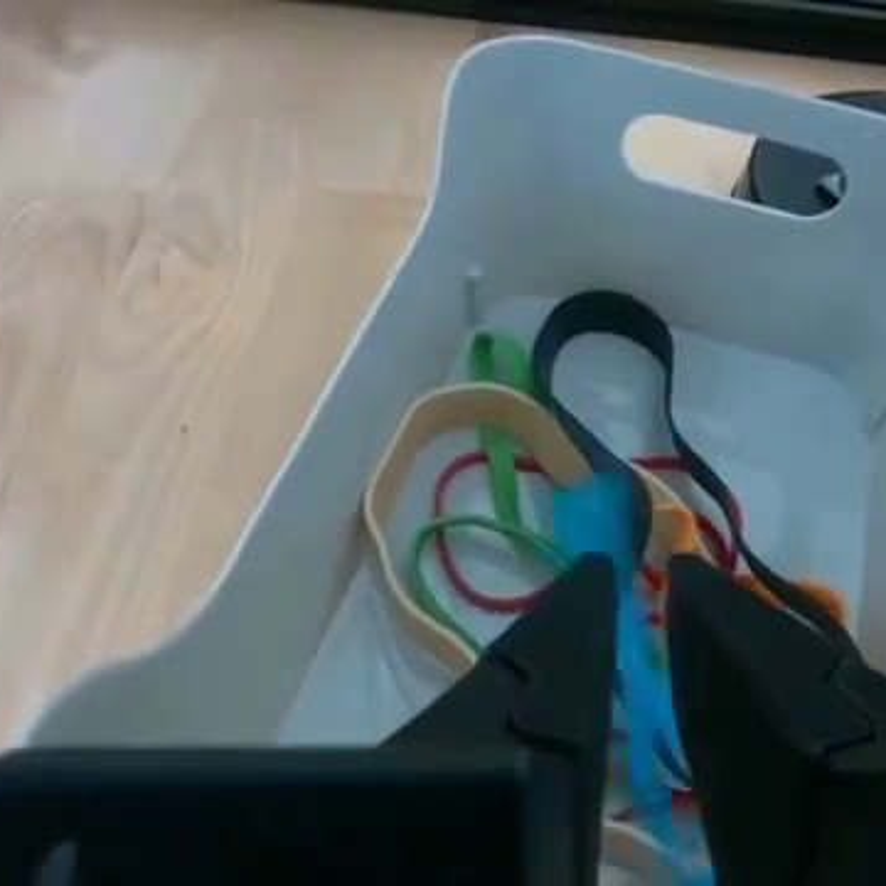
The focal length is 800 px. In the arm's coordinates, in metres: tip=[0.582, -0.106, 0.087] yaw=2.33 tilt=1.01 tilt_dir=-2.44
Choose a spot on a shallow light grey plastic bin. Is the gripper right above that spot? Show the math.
Shallow light grey plastic bin: at (879, 308)
Going straight down, the gripper lands at: (573, 758)
Offset right in the image: about 0.079 m
Offset up in the image: about 0.107 m
Image right, in the arm's axes = (cos(yaw), sin(yaw)) = (cos(2.33), sin(2.33)) = (-0.688, 0.725)
Image up, in the arm's axes = (-sin(yaw), cos(yaw)) = (-0.725, -0.688)
Move = offset right * image right + offset up * image up = 0.079 * (-0.688, 0.725) + 0.107 * (-0.725, -0.688) = (-0.132, -0.016) m
Goal = tip + move = (0.582, -0.106) + (-0.132, -0.016) = (0.450, -0.122) m
Length of the move = sqrt((-0.132)^2 + (-0.016)^2) = 0.133 m
Lined up (within 0.02 m)? 0.133 >= 0.02, so no
